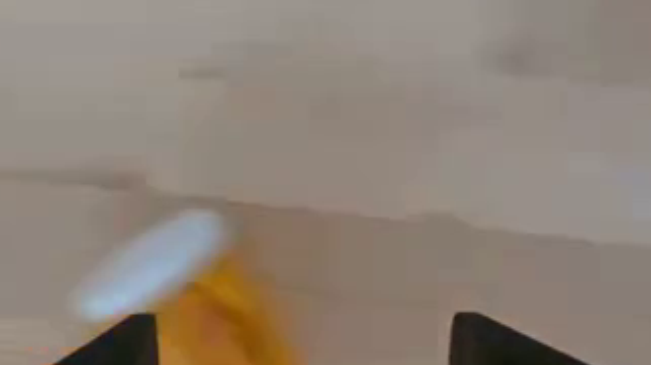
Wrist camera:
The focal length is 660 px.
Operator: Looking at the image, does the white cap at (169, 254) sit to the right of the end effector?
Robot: No.
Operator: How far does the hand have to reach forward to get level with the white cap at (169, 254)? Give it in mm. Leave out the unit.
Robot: 82
